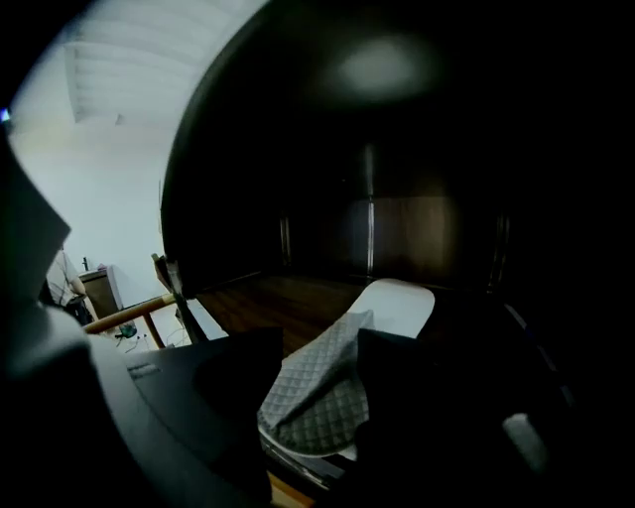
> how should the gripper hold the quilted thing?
Use a light but steady grip on the quilted part, since it looks soft and could crease or slip.
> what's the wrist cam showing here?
Dark gripper jaws around a pale, quilted item with a smooth white end, in front of a dark wood-panelled space, with a bright white-walled room off to the left.
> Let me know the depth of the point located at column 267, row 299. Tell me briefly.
Looks like 33 cm.
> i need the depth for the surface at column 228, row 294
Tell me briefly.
35 cm or so.
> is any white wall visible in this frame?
Yes, on the left side.
